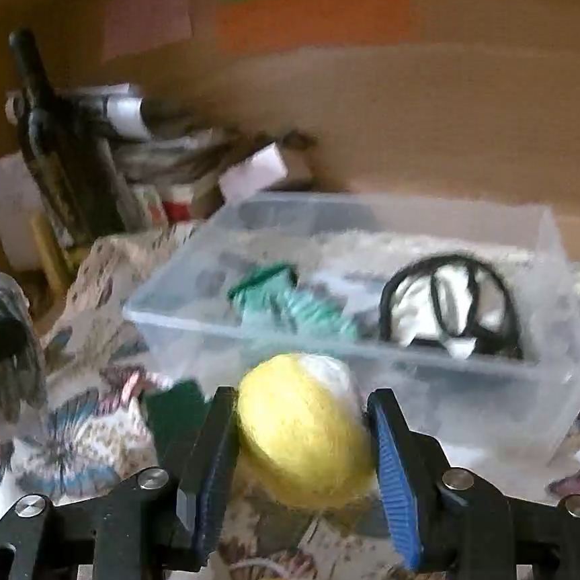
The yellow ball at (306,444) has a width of three centimetres.
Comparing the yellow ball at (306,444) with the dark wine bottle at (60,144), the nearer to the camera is the yellow ball.
